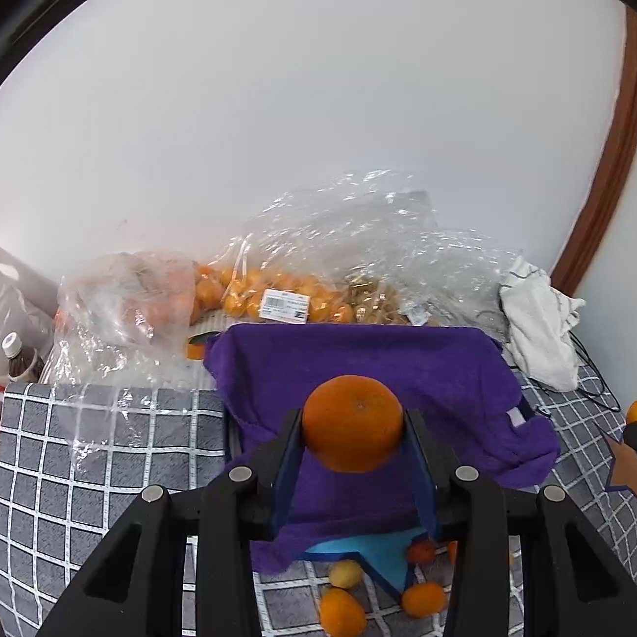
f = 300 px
Jaw opening for the large orange @ 353,419 (inches)? -> 1.5
Distance of the white price label @ 279,306 from the lens (inches)? -> 14.1
Which is the more faraway one, the large orange @ 353,419 or the purple towel? -> purple towel
